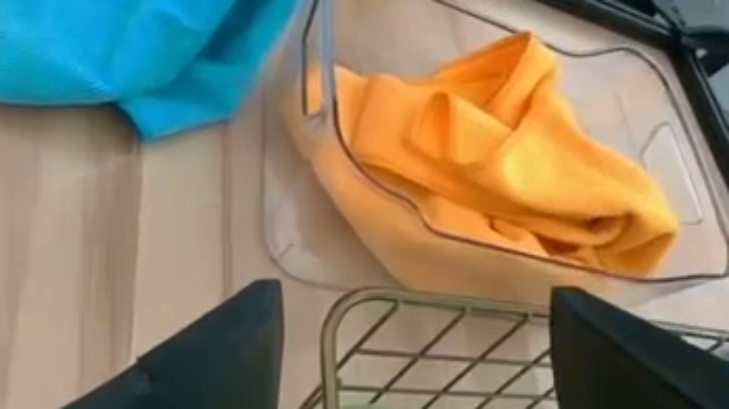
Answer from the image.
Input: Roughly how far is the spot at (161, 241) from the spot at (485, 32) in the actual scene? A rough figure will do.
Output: I get 340 millimeters.
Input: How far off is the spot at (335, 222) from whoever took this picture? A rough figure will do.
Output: Depth: 379 millimeters.
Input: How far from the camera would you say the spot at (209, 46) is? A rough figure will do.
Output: 351 millimeters from the camera.
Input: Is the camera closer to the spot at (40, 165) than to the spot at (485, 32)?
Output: yes
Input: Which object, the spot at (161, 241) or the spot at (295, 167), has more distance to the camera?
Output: The farther one is the spot at (295, 167).
